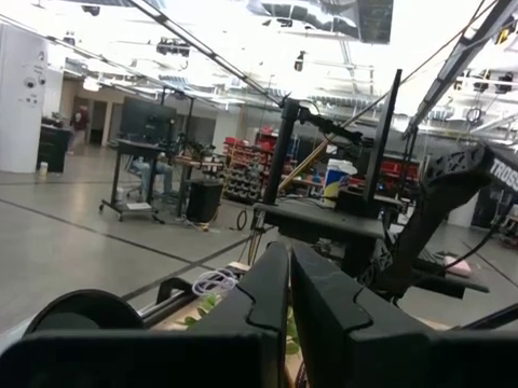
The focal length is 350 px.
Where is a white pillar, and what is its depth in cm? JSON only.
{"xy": [21, 50], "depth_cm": 401.8}
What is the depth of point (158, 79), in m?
5.090
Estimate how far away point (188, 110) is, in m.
5.158
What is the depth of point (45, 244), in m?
2.673
